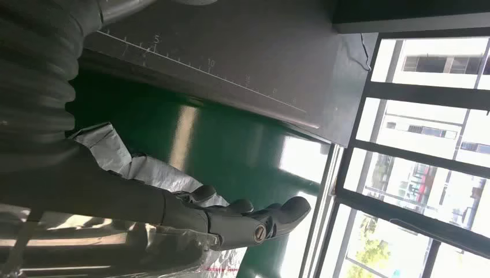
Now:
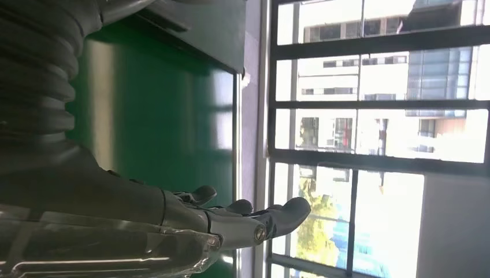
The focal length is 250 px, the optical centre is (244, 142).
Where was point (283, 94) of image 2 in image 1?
[364, 132]
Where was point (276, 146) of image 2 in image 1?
[344, 186]
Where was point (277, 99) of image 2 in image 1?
[357, 137]
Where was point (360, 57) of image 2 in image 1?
[468, 111]
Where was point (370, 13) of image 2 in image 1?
out of view
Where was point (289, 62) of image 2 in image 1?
[378, 100]
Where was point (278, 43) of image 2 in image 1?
[372, 79]
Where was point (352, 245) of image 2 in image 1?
out of view
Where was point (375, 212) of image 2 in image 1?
out of view
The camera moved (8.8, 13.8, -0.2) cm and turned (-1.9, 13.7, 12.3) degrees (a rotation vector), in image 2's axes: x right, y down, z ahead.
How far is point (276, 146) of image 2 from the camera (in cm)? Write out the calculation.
Same point in image 1: (344, 186)
Lens distortion: small
Corrected for the turn = (344, 186) rotated by (1.9, -13.7, -12.3) degrees = (285, 160)
Parallax in y = 160 - 146 = 14 px
Pixels from centre = 160 - 142 = 18 px
Depth = (focal length * move down - pixels from centre * move ahead) / parallax = (250 * 13.8 - 18 * (-0.2)) / 14 = (3450 - (-3.6)) / 14 = 3453.6 / 14 = 246.7 cm
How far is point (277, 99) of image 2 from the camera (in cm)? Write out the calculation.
Same point in image 1: (357, 137)
Lens distortion: small
Corrected for the turn = (357, 137) rotated by (1.9, -13.7, -12.3) degrees = (287, 113)
Parallax in y = 113 - 99 = 14 px
Pixels from centre = 113 - 142 = -29 px
Depth = (focal length * move down - pixels from centre * move ahead) / parallax = (250 * 13.8 - (-29) * (-0.2)) / 14 = (3450 - 5.8) / 14 = 3444.2 / 14 = 246.0 cm
